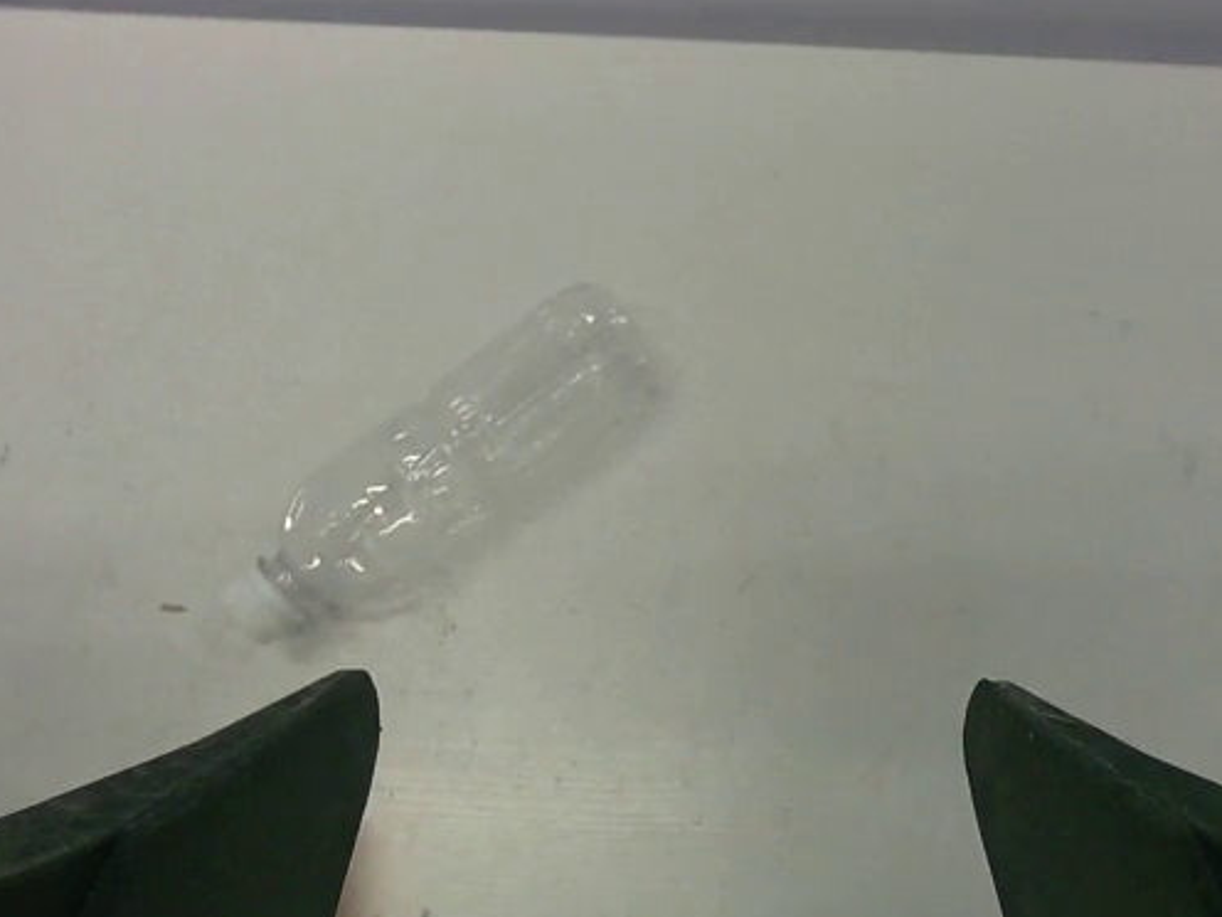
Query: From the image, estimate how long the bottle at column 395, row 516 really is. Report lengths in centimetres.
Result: 23.1 centimetres
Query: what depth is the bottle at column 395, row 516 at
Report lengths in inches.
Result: 18.0 inches
